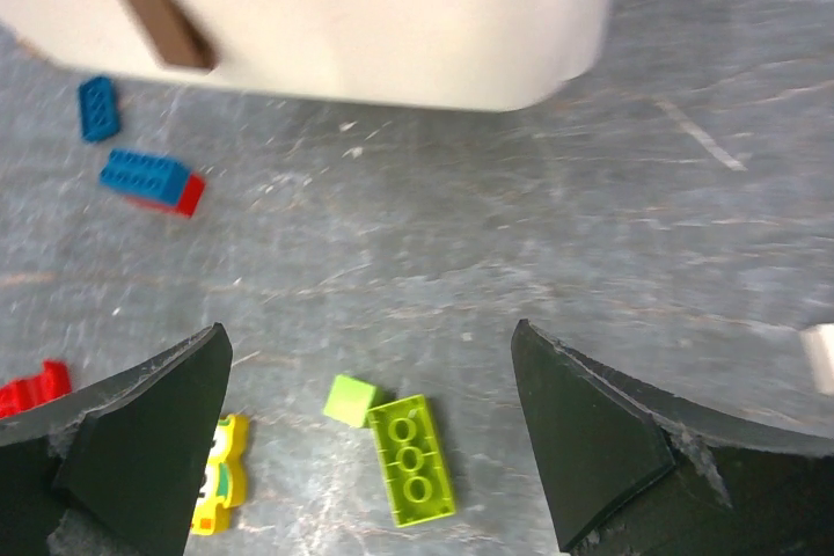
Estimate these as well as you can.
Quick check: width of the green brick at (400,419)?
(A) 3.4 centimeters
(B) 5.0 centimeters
A
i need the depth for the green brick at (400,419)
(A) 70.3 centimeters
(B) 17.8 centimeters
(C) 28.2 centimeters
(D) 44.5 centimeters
C
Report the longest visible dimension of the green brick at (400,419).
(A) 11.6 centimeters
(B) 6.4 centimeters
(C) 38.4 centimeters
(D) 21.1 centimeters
B
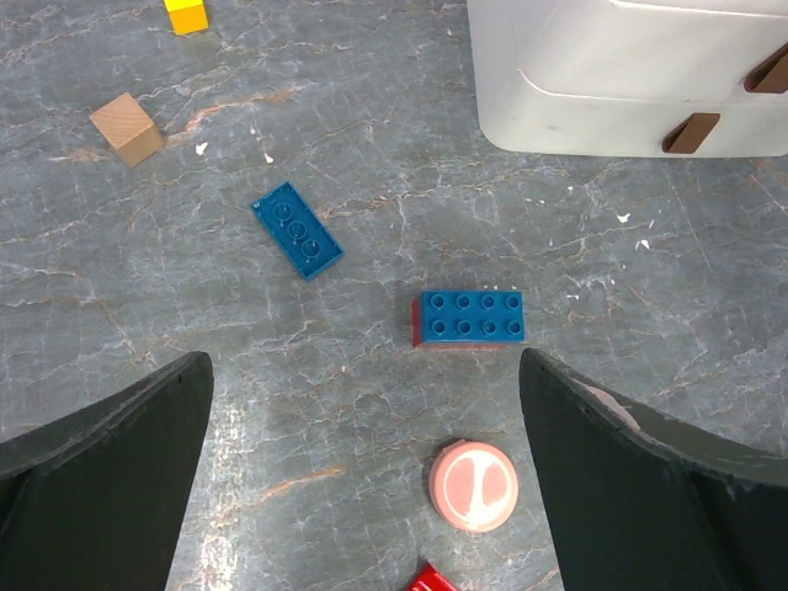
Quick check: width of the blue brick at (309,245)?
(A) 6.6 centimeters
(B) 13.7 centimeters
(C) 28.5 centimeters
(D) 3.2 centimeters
D
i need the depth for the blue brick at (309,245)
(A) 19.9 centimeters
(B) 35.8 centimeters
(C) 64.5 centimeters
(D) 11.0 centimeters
B
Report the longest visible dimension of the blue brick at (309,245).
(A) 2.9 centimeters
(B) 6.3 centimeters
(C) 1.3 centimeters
B
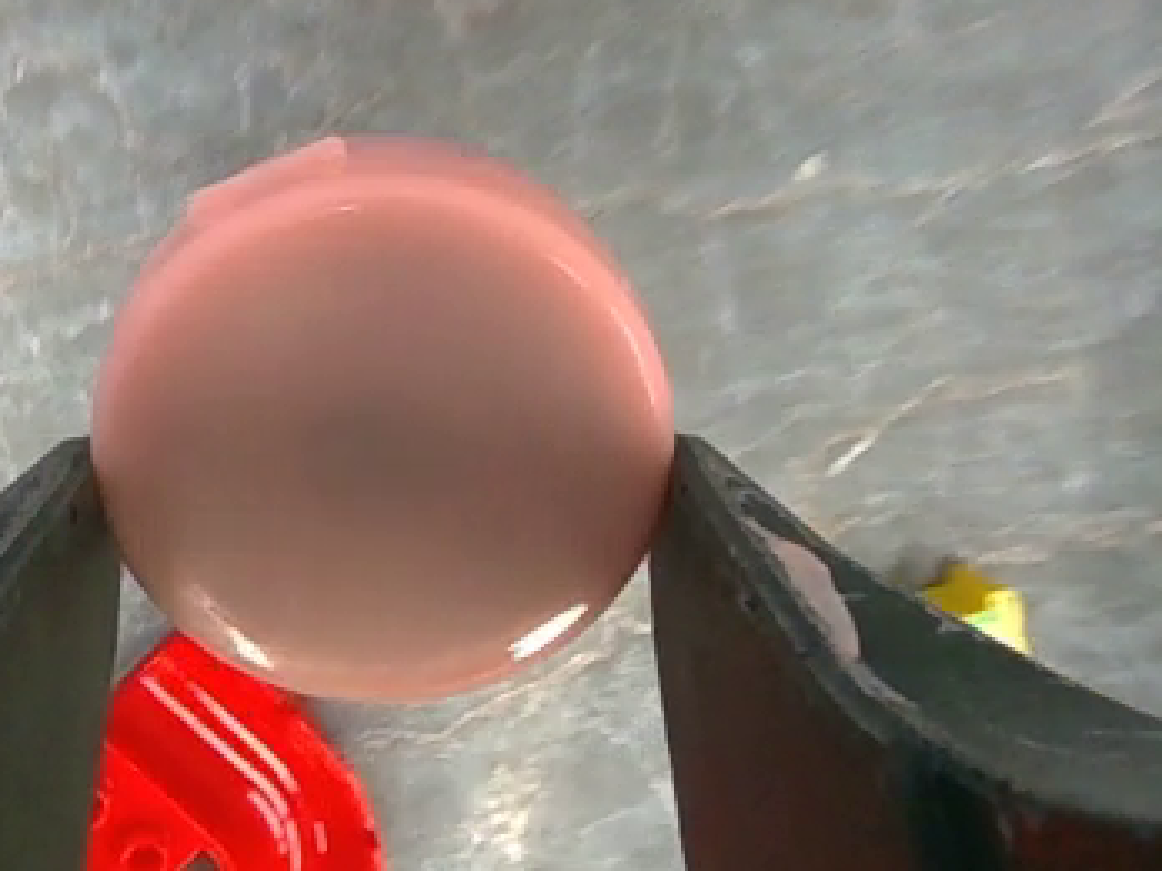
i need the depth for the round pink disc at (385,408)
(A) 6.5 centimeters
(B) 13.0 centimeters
B
